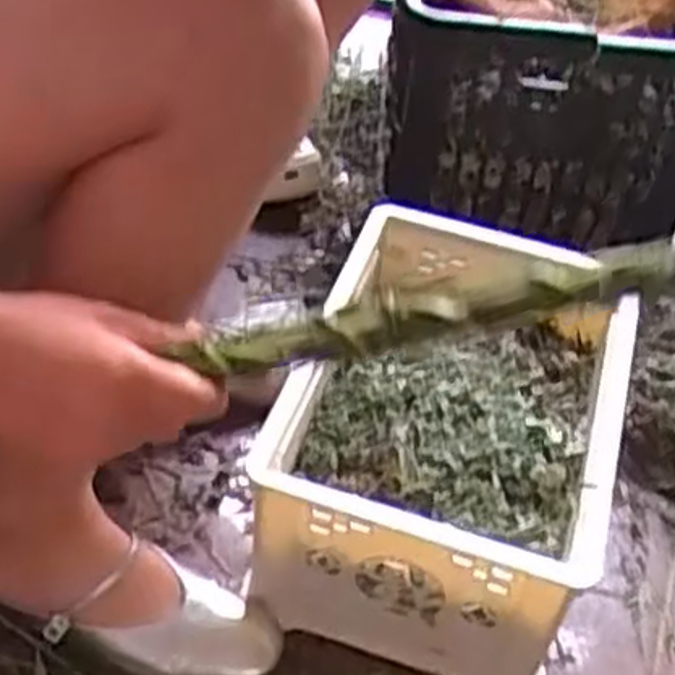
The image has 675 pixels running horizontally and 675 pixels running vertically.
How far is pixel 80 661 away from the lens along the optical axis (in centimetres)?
77.2

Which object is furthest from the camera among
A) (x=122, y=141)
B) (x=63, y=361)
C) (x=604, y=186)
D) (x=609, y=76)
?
(x=604, y=186)

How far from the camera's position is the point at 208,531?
0.89 meters

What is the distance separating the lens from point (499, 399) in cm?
84.6

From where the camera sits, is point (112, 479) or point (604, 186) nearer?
point (112, 479)

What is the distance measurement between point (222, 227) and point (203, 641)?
1.134ft

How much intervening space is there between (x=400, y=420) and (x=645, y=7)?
1.783 ft

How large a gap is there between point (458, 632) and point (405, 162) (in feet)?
1.91

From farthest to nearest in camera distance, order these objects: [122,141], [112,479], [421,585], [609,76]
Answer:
1. [609,76]
2. [112,479]
3. [421,585]
4. [122,141]

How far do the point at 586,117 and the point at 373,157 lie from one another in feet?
0.98

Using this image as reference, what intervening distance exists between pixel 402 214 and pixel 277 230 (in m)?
0.28

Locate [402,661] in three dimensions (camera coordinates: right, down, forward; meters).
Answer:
(0.047, 0.234, 0.802)

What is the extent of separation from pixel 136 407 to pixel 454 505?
36.0cm

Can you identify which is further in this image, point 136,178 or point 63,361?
point 136,178

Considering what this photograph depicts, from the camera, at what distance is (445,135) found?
3.654 feet

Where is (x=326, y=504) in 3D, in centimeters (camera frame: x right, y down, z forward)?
(-0.8, 11.0, 72.2)

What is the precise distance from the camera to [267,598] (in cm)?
82.1

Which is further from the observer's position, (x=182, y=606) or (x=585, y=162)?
(x=585, y=162)

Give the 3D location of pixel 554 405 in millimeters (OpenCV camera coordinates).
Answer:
(172, 54, 874)

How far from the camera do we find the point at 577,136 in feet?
3.65

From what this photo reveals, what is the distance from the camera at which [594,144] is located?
3.682 ft

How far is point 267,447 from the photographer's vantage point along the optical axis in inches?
28.54

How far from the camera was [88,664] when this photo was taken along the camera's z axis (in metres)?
0.77
